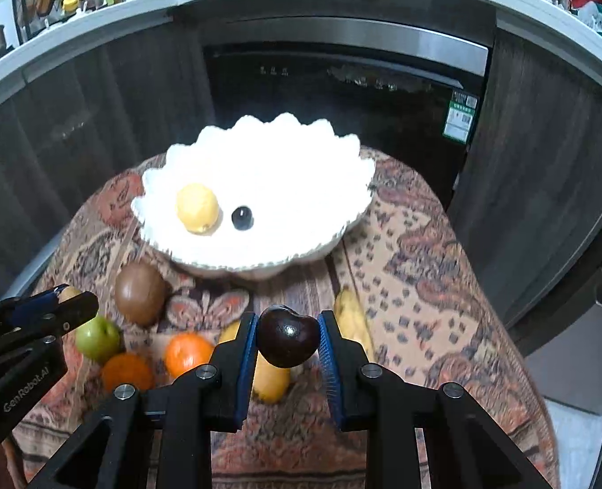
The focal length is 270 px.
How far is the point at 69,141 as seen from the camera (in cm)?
36.7

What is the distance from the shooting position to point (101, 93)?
0.382 metres

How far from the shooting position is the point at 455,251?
0.300 m

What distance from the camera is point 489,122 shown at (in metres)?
0.336

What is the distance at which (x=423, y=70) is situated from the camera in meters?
0.344

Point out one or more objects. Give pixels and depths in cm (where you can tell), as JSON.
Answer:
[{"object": "green apple", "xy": [97, 339], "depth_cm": 19.5}, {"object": "patterned cloth", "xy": [417, 261], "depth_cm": 28.7}, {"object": "counter", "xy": [102, 21]}, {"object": "dark red plum", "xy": [288, 335], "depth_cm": 10.4}, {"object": "kiwi", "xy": [140, 293], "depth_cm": 22.2}, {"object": "oven", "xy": [346, 88], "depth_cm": 43.7}]

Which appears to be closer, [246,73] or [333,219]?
[333,219]

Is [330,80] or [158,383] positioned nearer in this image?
[158,383]

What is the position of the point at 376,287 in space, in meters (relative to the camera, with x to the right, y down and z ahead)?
(0.077, 0.043, 0.270)

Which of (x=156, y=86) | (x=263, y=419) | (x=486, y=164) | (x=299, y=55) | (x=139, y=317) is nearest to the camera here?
(x=263, y=419)

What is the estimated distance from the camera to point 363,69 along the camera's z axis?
1.292 feet

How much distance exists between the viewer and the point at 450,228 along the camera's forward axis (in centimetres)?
32.2

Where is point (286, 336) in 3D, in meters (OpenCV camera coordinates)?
(-0.005, 0.036, 0.104)

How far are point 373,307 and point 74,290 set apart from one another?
0.257 metres

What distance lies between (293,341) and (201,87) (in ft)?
2.304

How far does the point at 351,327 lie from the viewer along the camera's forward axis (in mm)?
218

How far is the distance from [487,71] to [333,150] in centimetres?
28.4

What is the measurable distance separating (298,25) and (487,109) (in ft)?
1.153
